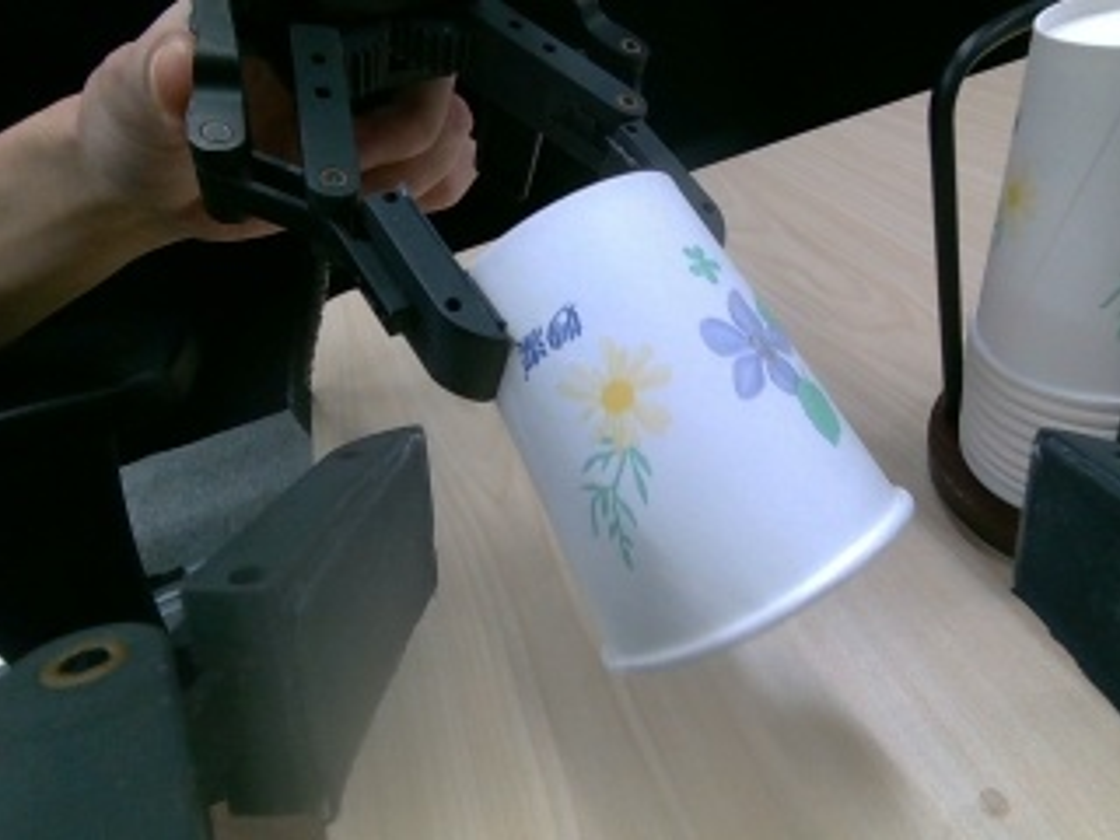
How long is it, the cup at pixel (687, 411)? Roughly is fine.
8 cm
Is the width of the cup at pixel (687, 411) above 2 cm? Answer yes or no.
yes
How far away from the viewer does the cup at pixel (687, 411) sit? Roughly is fine.
13 cm
